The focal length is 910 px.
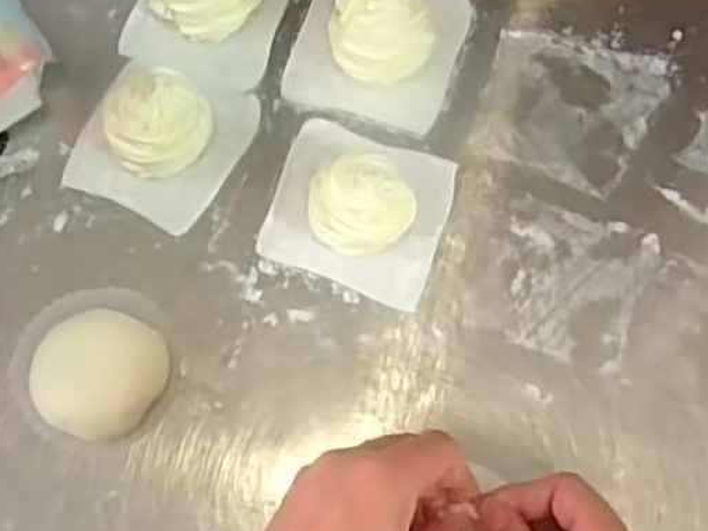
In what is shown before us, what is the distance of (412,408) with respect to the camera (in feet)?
1.701

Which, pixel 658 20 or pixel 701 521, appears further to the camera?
pixel 658 20

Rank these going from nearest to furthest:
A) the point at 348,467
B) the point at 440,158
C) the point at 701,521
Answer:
the point at 348,467
the point at 701,521
the point at 440,158

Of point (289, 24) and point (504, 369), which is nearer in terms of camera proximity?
point (504, 369)

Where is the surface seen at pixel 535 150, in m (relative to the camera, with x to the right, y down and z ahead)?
(0.112, -0.071, 0.557)

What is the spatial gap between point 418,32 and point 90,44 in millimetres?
215

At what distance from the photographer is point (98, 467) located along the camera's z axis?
516 millimetres

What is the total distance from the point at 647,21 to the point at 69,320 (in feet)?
1.330

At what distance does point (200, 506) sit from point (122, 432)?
0.061m

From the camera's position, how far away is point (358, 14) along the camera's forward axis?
0.540 meters

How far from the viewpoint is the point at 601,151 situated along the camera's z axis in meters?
0.559

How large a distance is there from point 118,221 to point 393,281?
173 millimetres

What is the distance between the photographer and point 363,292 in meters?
0.535

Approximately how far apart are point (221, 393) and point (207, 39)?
0.227 m

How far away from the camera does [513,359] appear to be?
20.66 inches

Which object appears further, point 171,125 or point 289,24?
point 289,24

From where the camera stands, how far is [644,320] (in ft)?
1.742

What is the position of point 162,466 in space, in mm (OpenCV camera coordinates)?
(-109, 114, 516)

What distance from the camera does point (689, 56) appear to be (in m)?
0.578

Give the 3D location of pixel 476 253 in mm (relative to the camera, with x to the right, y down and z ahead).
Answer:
(73, -7, 540)

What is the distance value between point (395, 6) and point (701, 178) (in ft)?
0.700

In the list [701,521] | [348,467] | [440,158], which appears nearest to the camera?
[348,467]

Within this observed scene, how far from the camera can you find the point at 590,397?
0.520 meters
